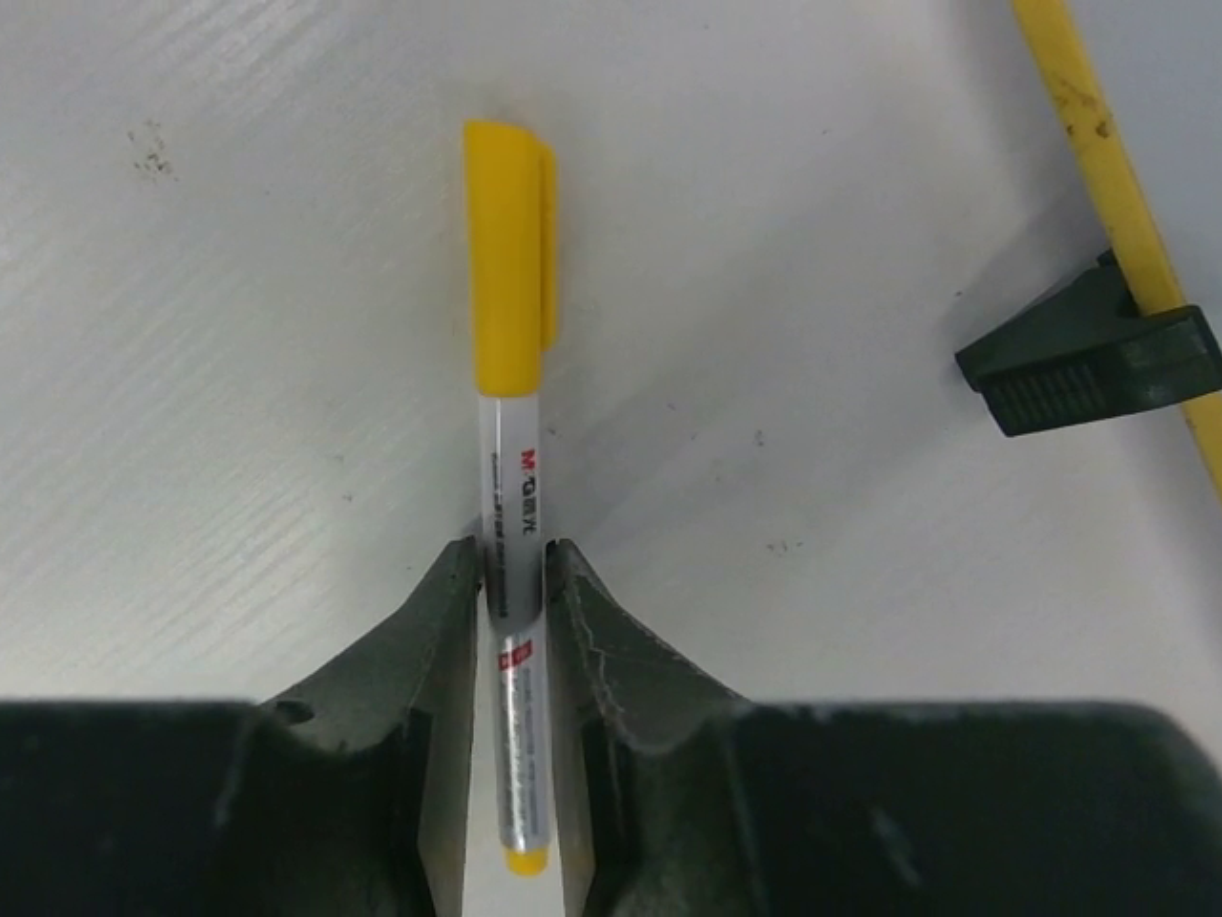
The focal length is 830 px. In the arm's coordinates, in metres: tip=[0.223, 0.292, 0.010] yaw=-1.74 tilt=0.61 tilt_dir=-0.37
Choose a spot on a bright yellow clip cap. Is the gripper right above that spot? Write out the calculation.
Bright yellow clip cap: pixel (510, 277)
Spot straight below the gripper: (512, 554)
Gap right in the picture ≈ -0.001 m
Gap up in the picture ≈ 0.049 m
Picture right, in the arm's axes = (cos(yaw), sin(yaw)) = (cos(-1.74), sin(-1.74)) = (-0.168, -0.986)
Picture up, in the arm's axes = (-sin(yaw), cos(yaw)) = (0.986, -0.168)
Move = gap right × picture right + gap up × picture up = -0.001 × (-0.168, -0.986) + 0.049 × (0.986, -0.168) = (0.048, -0.007) m
Goal = tip + move = (0.223, 0.292) + (0.048, -0.007) = (0.271, 0.285) m
Length of the move = √(0.048² + (-0.007)²) = 0.049 m
Lined up (within 0.02 m)? 0.049 ≥ 0.02, so no
